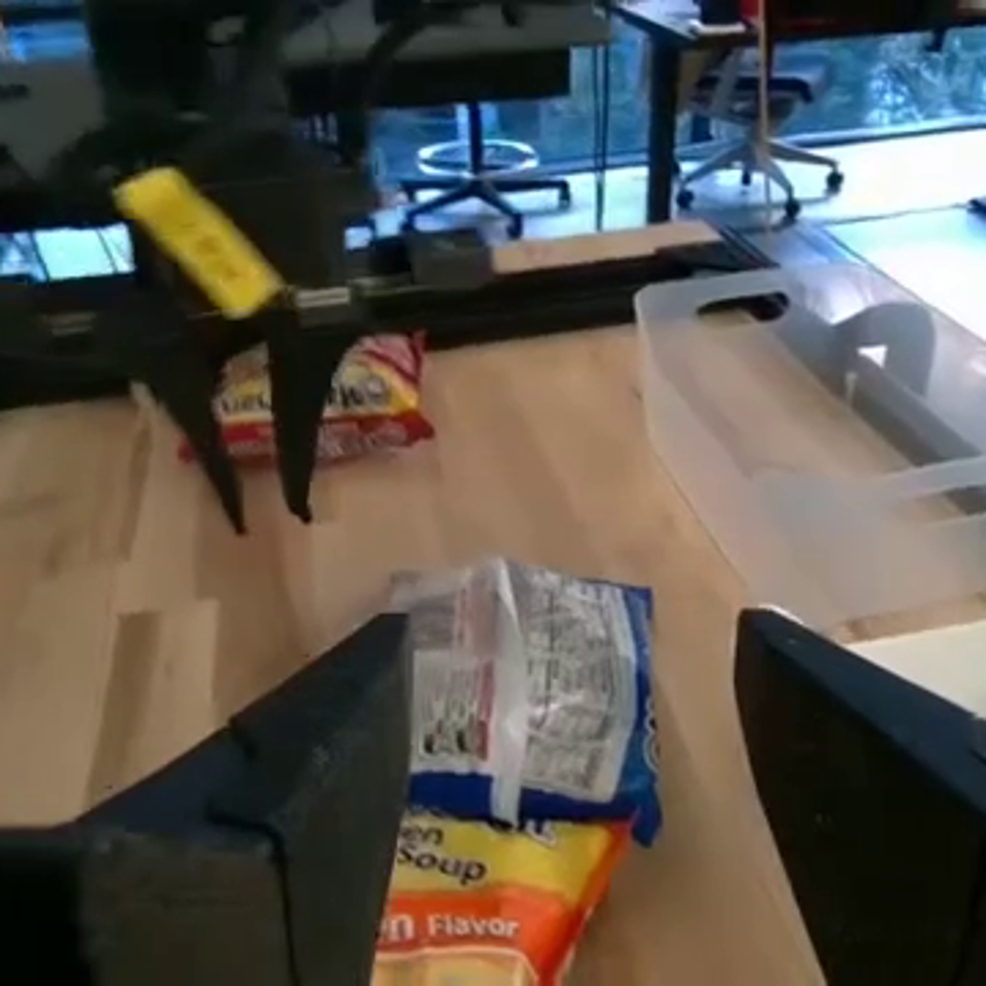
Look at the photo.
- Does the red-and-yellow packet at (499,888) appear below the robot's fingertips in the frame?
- Yes.
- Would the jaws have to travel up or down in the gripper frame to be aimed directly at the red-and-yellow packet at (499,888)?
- It's down.
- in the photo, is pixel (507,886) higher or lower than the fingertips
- In the photo, pixel (507,886) appears lower than the fingertips.
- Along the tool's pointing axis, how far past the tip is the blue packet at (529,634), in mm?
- 178 millimetres along the approach axis.
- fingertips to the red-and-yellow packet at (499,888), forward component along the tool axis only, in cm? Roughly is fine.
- 9 centimetres along the approach axis.
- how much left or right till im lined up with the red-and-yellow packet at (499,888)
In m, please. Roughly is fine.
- 0.01 metres left, more or less.
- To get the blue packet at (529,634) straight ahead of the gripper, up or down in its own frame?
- Move the gripper down.
